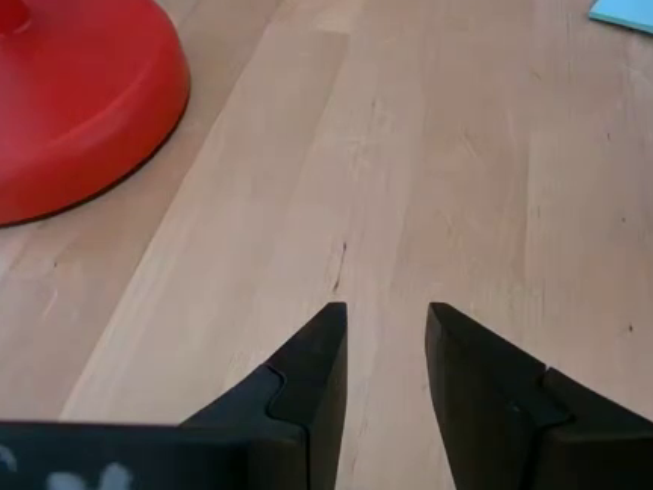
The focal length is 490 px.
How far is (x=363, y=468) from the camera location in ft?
0.472

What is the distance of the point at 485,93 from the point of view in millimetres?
233

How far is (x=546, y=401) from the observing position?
6.3 centimetres

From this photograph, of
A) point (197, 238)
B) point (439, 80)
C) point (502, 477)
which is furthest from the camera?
point (439, 80)

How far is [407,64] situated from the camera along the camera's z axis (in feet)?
0.805

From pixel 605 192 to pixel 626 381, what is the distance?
8.0 cm

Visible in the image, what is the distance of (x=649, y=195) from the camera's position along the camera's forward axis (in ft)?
0.646

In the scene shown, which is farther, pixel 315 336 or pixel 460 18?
pixel 460 18

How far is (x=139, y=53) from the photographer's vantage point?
8.29 inches

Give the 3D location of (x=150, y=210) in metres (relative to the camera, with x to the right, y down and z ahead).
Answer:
(-0.071, -0.014, 0.198)

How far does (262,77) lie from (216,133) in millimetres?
42

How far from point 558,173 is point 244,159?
0.134m

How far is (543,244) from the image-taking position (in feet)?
0.610

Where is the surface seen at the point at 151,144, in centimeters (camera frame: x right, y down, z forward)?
(-7.4, -4.3, 20.7)

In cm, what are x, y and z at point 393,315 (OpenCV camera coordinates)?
(2.3, 2.4, 17.1)

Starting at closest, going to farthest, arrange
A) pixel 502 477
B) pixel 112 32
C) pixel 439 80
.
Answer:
pixel 502 477 → pixel 112 32 → pixel 439 80

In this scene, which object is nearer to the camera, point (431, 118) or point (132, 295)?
point (132, 295)

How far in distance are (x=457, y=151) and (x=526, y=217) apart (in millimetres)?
42

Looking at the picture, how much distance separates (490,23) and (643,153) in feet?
0.353

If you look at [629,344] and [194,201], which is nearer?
[629,344]

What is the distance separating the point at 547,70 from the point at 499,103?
3.7cm

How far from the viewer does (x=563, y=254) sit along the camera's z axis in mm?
183

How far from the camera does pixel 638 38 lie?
0.831 ft
